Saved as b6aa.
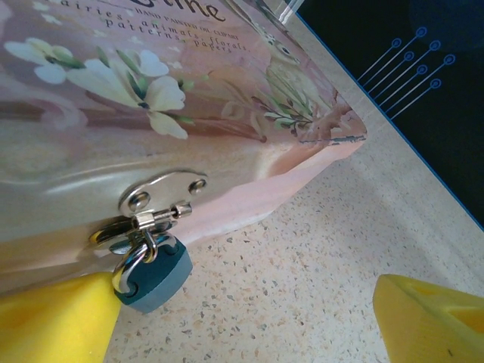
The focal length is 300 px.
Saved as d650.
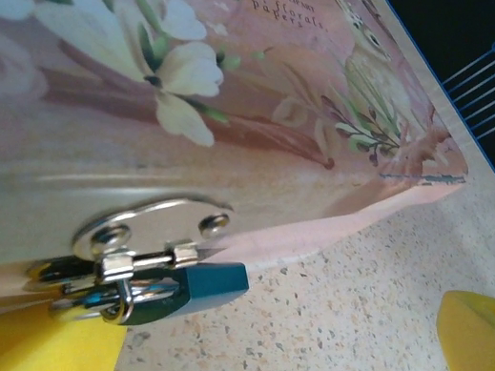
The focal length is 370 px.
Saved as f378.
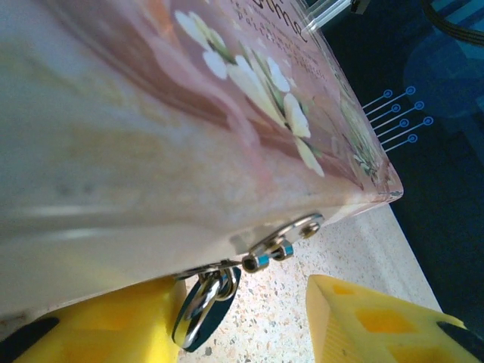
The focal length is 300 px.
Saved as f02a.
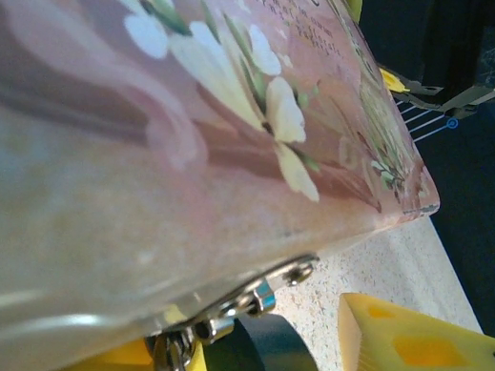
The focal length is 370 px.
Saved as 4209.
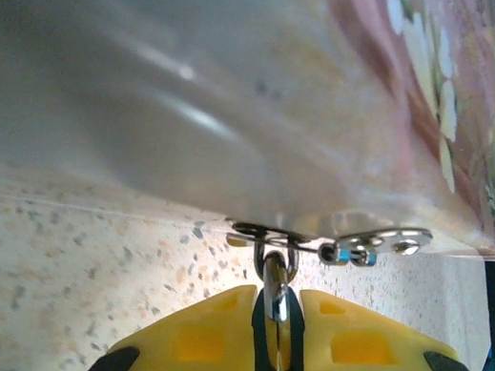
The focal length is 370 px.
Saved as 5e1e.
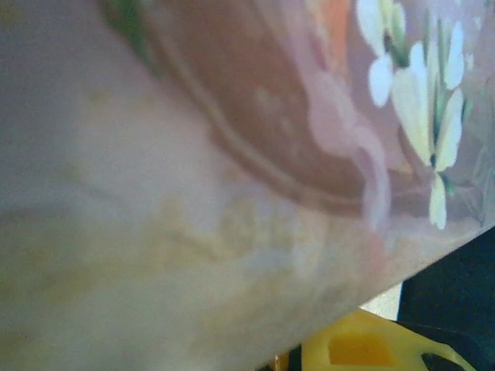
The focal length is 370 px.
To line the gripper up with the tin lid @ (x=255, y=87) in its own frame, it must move 6.0 centimeters up.
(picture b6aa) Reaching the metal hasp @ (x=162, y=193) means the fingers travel 2.0 centimeters to the left, 3.9 centimeters up and 0.8 centimeters back.
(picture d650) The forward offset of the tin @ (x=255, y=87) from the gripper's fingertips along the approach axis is 0.9 centimeters.
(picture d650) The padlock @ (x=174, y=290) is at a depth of 7.6 centimeters.
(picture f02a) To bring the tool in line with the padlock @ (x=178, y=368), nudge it left.
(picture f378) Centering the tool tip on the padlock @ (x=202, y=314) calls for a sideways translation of 1.2 centimeters to the left.
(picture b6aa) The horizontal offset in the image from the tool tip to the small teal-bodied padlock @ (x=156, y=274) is 2.8 centimeters to the left.
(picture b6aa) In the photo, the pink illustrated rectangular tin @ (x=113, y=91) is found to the left of the gripper.
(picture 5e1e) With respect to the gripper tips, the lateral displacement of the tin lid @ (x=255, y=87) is 0.4 centimeters to the left.
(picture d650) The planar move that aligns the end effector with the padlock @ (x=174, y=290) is 2.1 centimeters to the left and 1.7 centimeters up.
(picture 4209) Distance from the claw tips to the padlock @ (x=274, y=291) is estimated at 2.5 centimeters.
